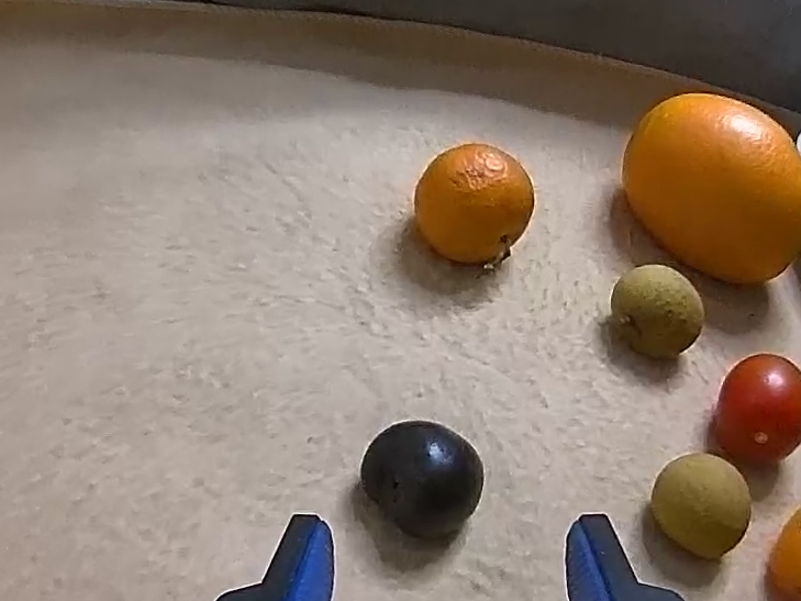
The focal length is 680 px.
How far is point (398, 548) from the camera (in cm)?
16.2
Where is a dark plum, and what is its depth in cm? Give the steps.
Location: (423, 478)
Endpoints: (373, 440), (471, 515)
Size in the image = √((471 - 373)² + (515 - 440)²) = 123 px
Actual size ≈ 2.8 cm
Depth = focal length × actual size / size in the image = 680 × 2.8 / 123 = 15.5 cm
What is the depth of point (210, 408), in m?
0.173
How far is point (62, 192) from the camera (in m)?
0.203
